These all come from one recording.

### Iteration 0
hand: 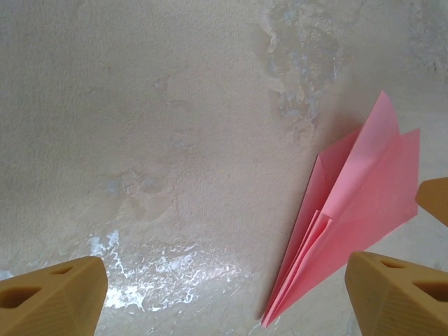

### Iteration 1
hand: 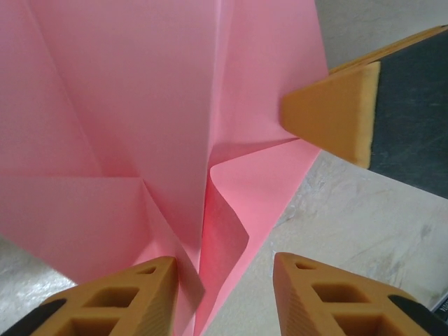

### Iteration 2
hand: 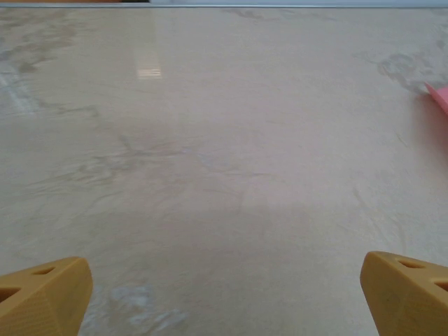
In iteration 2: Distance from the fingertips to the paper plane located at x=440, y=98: 10.3 in.
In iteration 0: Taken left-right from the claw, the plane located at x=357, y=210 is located 5.0 in to the right.
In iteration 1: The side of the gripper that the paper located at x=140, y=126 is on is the left.
